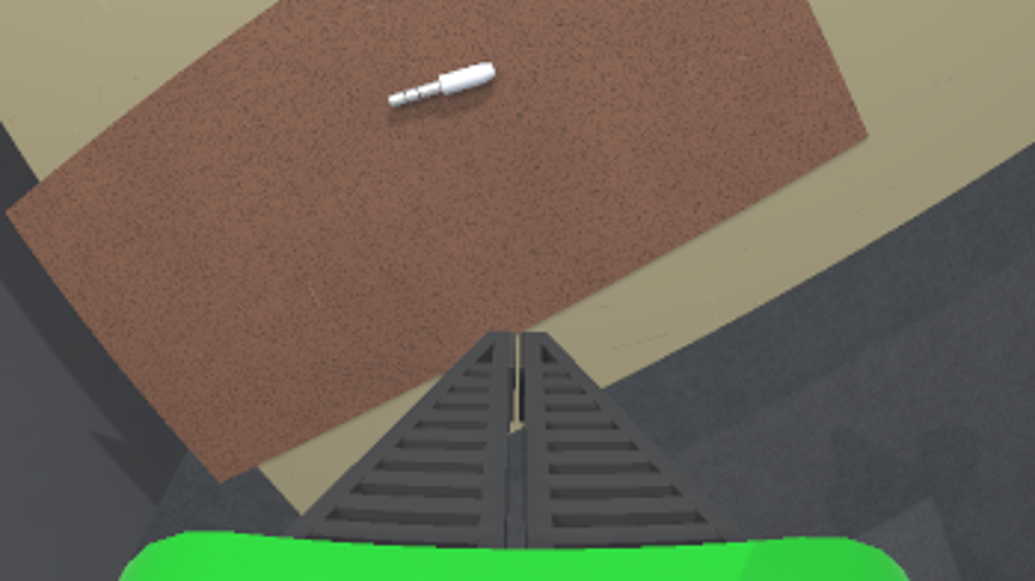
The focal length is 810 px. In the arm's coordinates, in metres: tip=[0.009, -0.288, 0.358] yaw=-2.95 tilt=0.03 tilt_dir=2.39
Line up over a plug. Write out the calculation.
Plug: pixel (446, 84)
Where the gripper would land: (510, 94)
Error right in the image ≈ -0.034 m
Error up in the image ≈ 0.008 m
Image right, in the arm's axes = (cos(yaw), sin(yaw)) = (cos(-2.95), sin(-2.95)) = (-0.982, -0.190)
Image up, in the arm's axes = (-sin(yaw), cos(yaw)) = (0.190, -0.982)
Move = error right * image right + error up * image up = -0.034 * (-0.982, -0.190) + 0.008 * (0.190, -0.982) = (0.035, -0.001) m
New position = tip + move = (0.009, -0.288) + (0.035, -0.001) = (0.044, -0.289) m
Distance to move = sqrt(0.035^2 + (-0.001)^2) = 0.035 m
Lined up to begin with (within 0.02 m)? 0.035 >= 0.02, so no
